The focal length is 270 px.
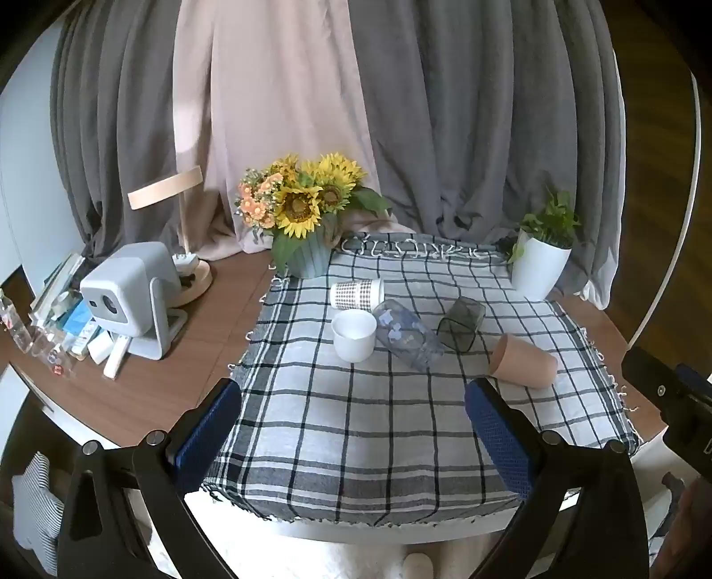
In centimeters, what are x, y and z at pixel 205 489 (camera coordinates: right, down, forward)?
(-19.4, 24.7, 25.9)

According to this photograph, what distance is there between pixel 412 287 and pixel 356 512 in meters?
0.464

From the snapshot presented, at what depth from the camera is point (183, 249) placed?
0.670 m

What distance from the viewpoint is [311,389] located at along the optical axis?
38.8 centimetres

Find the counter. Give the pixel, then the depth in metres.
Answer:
(177, 356), 0.430 metres

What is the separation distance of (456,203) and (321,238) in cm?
35.9

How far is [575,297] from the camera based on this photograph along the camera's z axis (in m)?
0.583

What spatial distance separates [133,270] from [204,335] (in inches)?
7.57

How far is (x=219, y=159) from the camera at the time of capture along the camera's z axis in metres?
0.577

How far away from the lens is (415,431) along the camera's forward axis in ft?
1.086

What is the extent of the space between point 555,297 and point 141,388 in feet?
3.147

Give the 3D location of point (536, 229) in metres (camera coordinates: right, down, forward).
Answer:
(0.396, -0.157, 0.479)

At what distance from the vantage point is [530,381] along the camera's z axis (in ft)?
1.148

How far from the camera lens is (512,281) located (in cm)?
61.0

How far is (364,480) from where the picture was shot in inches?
10.96

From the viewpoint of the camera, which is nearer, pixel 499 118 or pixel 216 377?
pixel 216 377

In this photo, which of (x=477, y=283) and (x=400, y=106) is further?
(x=477, y=283)

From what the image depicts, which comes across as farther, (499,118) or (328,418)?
(499,118)

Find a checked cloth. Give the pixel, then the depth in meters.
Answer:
[356,422], 0.346 meters
